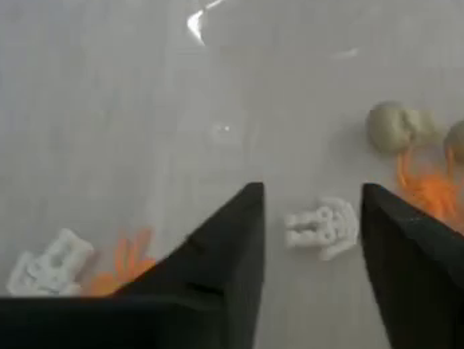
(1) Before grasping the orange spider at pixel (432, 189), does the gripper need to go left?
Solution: nope
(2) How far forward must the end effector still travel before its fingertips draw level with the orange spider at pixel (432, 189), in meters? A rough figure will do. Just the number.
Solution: 0.03
